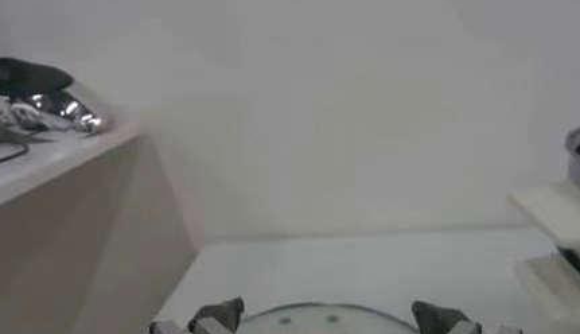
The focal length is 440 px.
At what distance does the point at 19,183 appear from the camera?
0.45 m

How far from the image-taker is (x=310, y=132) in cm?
67.0

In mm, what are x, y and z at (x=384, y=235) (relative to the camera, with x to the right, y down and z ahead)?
(148, 106, 680)

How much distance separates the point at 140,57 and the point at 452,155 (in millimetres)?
483

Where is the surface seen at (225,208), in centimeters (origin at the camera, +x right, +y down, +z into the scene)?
(-10.4, 6.7, 72.2)

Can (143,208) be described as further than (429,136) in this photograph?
Yes

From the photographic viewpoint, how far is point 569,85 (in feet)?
1.96

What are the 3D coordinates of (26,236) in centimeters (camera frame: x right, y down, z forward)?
(-46.0, 12.2, 78.8)

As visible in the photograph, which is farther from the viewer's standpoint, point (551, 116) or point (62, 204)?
point (62, 204)

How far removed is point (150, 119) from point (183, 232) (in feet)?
0.62

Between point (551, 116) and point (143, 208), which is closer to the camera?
point (551, 116)

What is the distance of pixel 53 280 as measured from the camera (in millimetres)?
806

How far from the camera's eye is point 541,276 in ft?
1.00

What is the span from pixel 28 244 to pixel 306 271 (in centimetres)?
51.6

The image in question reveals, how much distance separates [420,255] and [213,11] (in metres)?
0.45

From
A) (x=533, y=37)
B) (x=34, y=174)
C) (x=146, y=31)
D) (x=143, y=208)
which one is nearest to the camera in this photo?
(x=34, y=174)

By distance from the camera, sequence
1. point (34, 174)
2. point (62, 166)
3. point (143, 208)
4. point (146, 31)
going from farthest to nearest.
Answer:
point (143, 208), point (146, 31), point (62, 166), point (34, 174)

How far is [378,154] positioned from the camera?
26.07 inches

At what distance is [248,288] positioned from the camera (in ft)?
1.90

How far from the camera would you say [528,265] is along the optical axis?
0.32m

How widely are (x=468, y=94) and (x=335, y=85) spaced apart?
0.19 m

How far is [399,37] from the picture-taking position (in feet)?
2.02

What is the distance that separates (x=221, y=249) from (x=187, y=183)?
119mm
